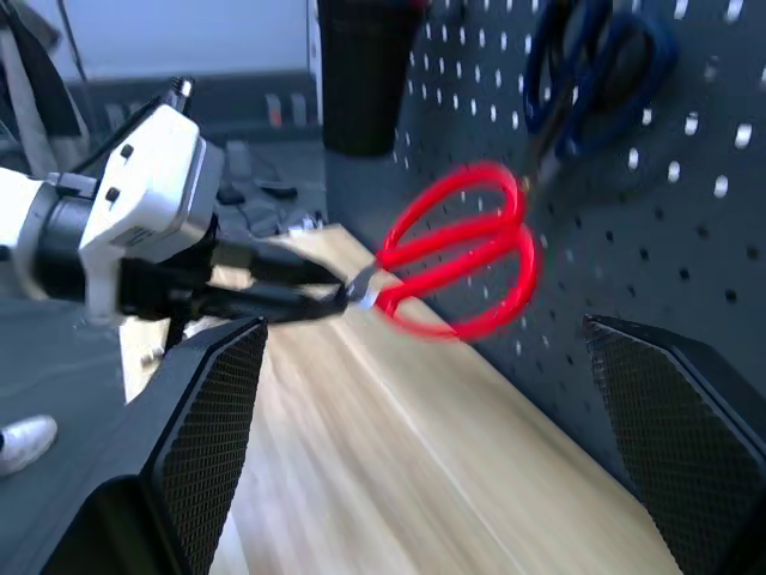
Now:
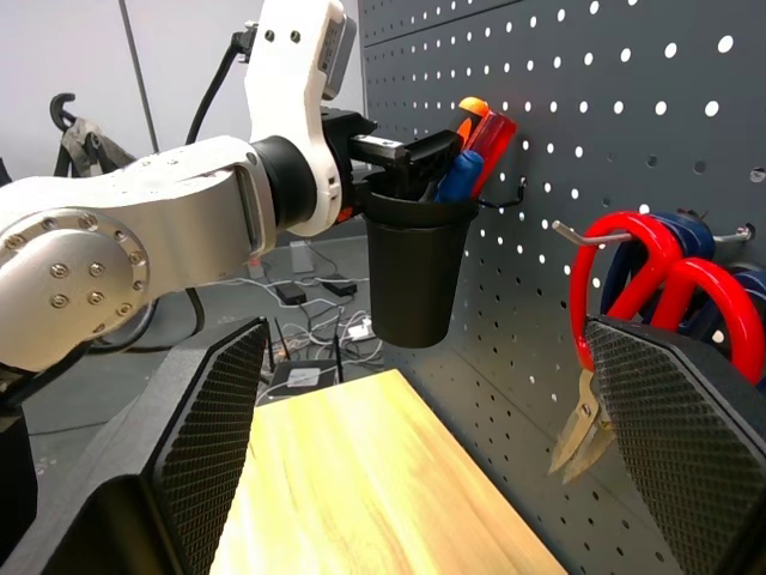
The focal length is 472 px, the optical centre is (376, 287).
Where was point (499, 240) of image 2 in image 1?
[441, 61]
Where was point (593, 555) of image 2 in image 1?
[504, 335]
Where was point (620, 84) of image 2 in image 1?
out of view
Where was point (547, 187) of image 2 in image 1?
[486, 3]
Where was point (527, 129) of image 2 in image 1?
out of view
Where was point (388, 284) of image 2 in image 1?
[340, 91]
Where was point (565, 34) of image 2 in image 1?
out of view
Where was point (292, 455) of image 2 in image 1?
hidden
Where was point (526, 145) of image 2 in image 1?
out of view
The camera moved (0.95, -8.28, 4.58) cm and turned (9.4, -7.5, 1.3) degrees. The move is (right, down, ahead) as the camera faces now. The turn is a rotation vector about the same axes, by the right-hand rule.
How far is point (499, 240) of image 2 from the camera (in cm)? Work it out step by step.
Match in image 1: (441, 61)
Lens distortion: small
Without the rotation = (441, 61) rotated by (-9.4, 7.5, -1.3) degrees = (495, 144)
Disparity in y = 144 - 240 = -96 px
Pixels from centre = 144 - 287 = -143 px
Depth = (focal length * move down - pixels from centre * move ahead) / disparity = (472 * (-8.28) - (-143) * 4.58) / (-96) = (-3908.16 - (-654.94)) / (-96) = -3253.22 / (-96) = 33.9 cm
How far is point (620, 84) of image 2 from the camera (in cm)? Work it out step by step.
Match in image 1: out of view, so can't triangulate
Depth: about 22.2 cm
